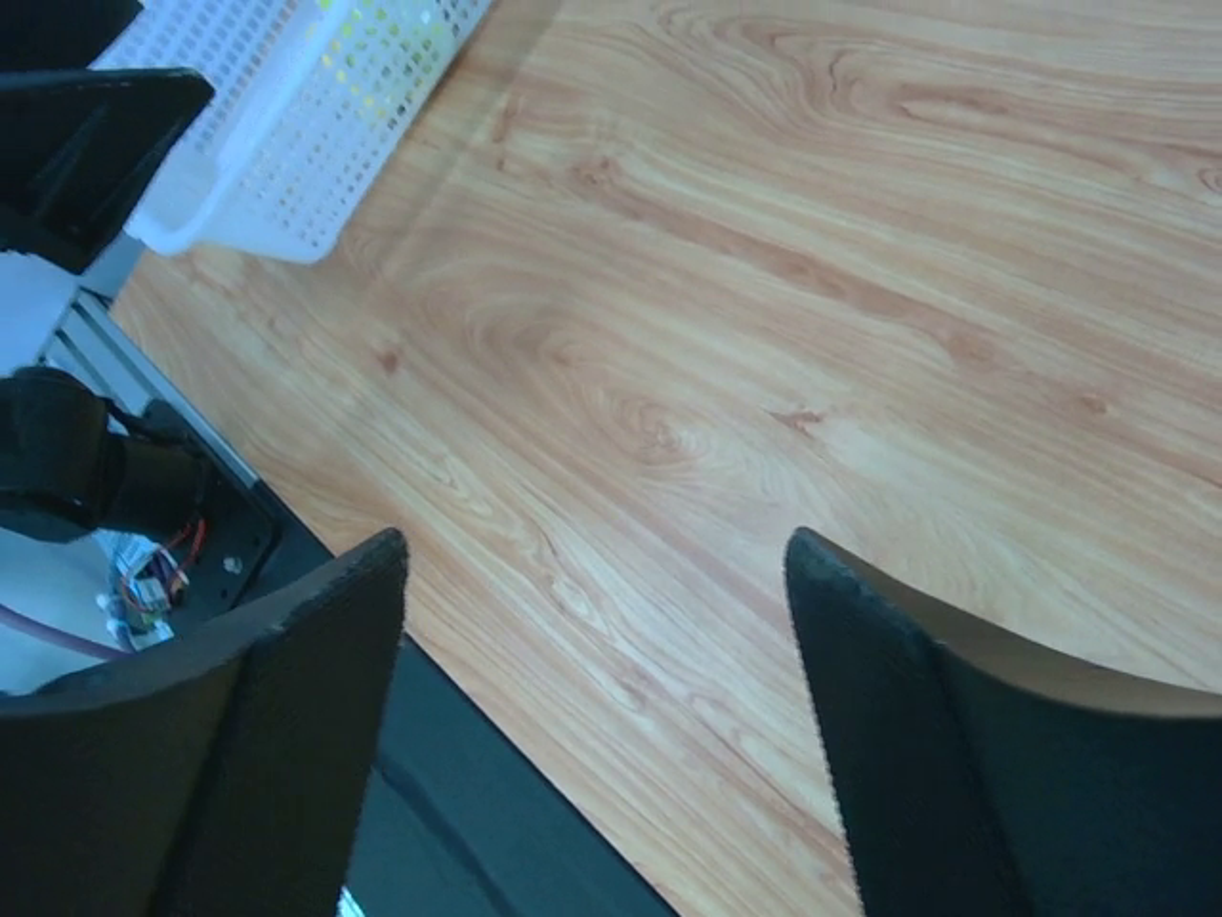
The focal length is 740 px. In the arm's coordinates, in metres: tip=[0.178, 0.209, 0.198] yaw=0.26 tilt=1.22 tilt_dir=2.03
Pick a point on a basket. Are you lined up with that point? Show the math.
Basket: pixel (319, 81)
Spot straight below the gripper: (808, 624)
Gap right in the picture ≈ -0.231 m
Gap up in the picture ≈ 0.307 m
Picture right, in the arm's axes = (cos(yaw), sin(yaw)) = (cos(0.26), sin(0.26)) = (0.966, 0.257)
Picture up, in the arm's axes = (-sin(yaw), cos(yaw)) = (-0.257, 0.966)
Move = gap right × picture right + gap up × picture up = -0.231 × (0.966, 0.257) + 0.307 × (-0.257, 0.966) = (-0.302, 0.237) m
Goal = tip + move = (0.178, 0.209) + (-0.302, 0.237) = (-0.124, 0.446) m
Distance to move = √((-0.302)² + 0.237²) = 0.384 m
Lined up (within 0.02 m)? 0.384 ≥ 0.02, so no
